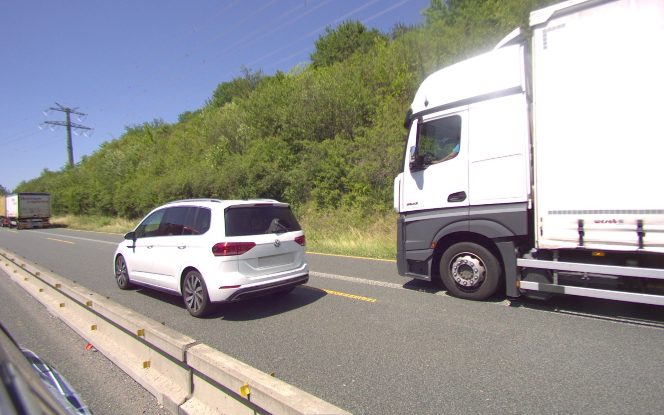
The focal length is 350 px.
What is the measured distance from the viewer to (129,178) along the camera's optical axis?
34475 mm

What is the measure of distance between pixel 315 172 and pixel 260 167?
341 cm

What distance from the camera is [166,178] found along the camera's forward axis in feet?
94.8

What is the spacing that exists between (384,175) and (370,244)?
1138 centimetres

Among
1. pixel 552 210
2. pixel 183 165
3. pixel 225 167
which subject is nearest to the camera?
pixel 552 210

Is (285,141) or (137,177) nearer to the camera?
(285,141)

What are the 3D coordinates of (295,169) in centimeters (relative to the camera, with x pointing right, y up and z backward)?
(-175, 204, -1952)

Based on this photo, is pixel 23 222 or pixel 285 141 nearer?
pixel 285 141

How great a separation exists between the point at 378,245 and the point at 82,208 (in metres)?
49.3

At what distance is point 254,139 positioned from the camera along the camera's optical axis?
2414 centimetres

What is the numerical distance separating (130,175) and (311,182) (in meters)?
27.6

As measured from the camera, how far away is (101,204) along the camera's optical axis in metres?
35.6

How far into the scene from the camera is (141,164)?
3997cm

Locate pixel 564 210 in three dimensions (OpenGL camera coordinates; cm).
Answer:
(309, -6, -449)

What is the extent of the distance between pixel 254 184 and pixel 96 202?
2773 centimetres

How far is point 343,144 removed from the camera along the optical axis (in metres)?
17.2

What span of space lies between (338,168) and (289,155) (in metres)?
4.48

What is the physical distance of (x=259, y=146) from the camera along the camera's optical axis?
20814mm

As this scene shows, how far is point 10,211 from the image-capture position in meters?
35.5

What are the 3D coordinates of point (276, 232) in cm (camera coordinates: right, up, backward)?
(-66, -33, -449)

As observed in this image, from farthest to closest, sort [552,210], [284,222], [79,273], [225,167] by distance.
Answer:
1. [225,167]
2. [79,273]
3. [552,210]
4. [284,222]

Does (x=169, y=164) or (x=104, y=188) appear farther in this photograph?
(x=104, y=188)

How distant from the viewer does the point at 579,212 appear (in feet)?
14.4
